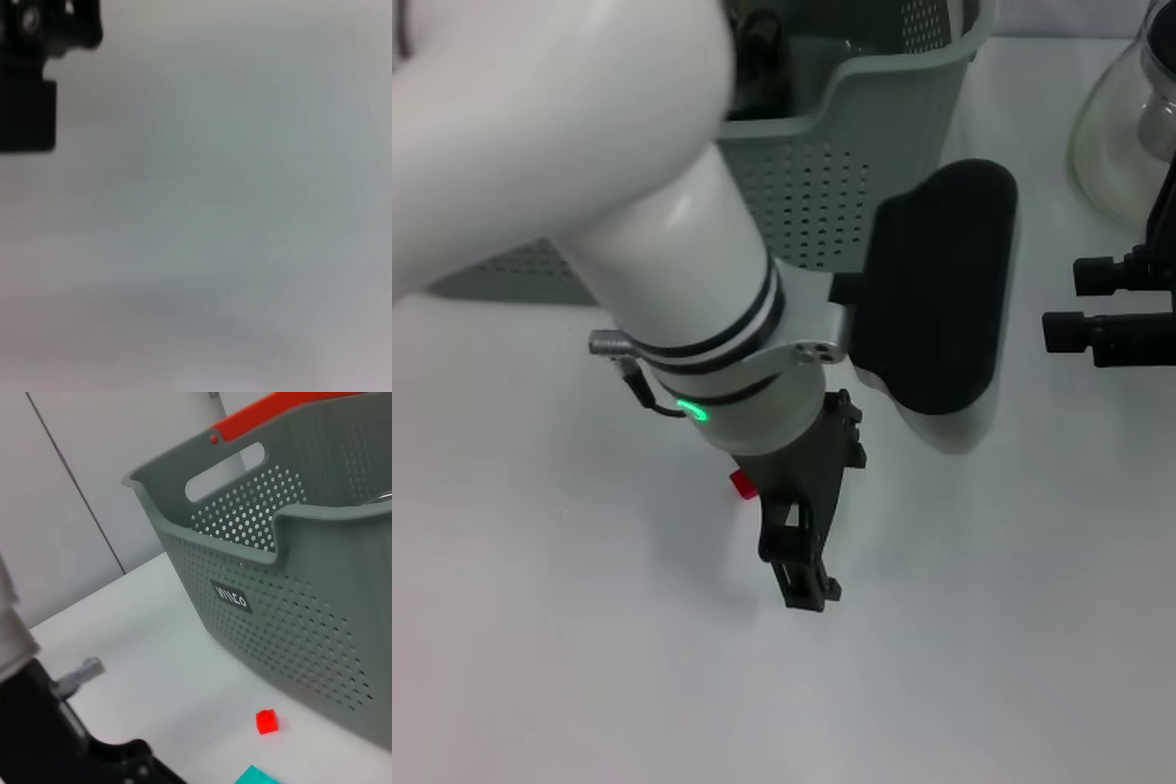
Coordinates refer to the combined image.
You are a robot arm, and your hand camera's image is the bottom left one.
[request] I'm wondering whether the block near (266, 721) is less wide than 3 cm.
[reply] Yes
